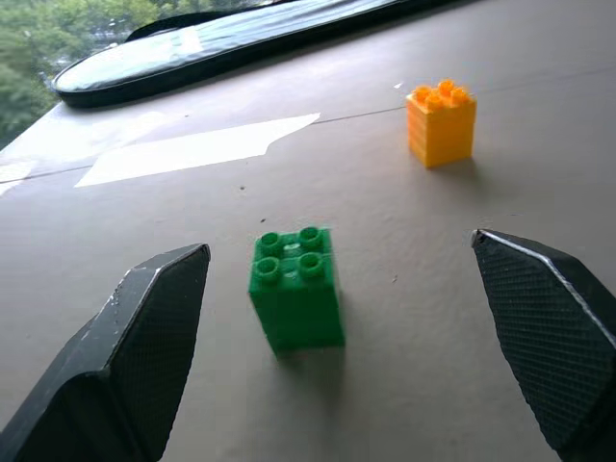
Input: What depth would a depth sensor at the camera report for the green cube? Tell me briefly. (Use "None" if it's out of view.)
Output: Looks like 12.8 cm.
